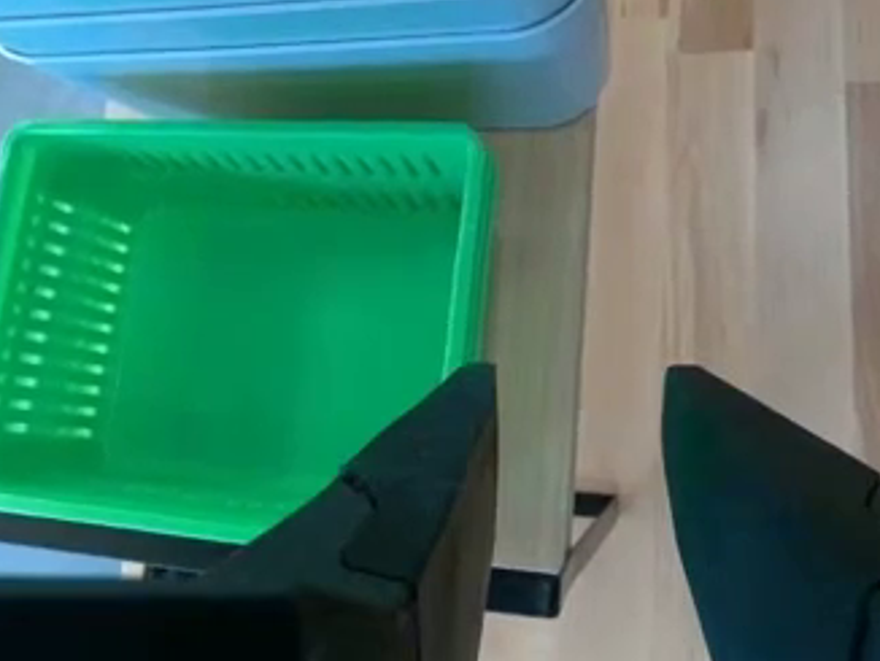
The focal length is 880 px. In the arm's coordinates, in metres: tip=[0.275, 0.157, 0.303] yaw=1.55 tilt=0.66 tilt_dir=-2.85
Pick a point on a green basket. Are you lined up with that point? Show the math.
Green basket: pixel (225, 311)
Where the gripper would land if lowered straight down: (703, 479)
Offset right in the picture ≈ -0.157 m
Offset up in the picture ≈ 0.055 m
Picture right, in the arm's axes = (cos(yaw), sin(yaw)) = (cos(1.55), sin(1.55)) = (0.021, 1.000)
Picture up, in the arm's axes = (-sin(yaw), cos(yaw)) = (-1.000, 0.021)
Move = offset right × picture right + offset up × picture up = -0.157 × (0.021, 1.000) + 0.055 × (-1.000, 0.021) = (-0.058, -0.156) m
Target = tip + move = (0.275, 0.157) + (-0.058, -0.156) = (0.217, 0.001) m
Length of the move = √((-0.058)² + (-0.156)²) = 0.166 m
Lined up (within 0.02 m)? 0.166 ≥ 0.02, so no
